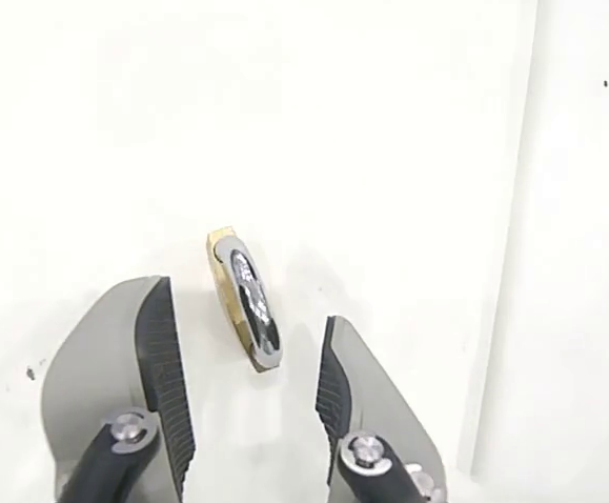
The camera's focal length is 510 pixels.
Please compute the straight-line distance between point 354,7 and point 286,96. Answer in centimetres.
3.9 centimetres.
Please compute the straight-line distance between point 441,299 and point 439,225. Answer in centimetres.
2.7 centimetres.
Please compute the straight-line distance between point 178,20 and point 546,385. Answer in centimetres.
19.0 centimetres.
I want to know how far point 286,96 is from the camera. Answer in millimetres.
183 millimetres.
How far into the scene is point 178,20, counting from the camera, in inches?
7.0 inches.
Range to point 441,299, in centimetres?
19.1 centimetres.
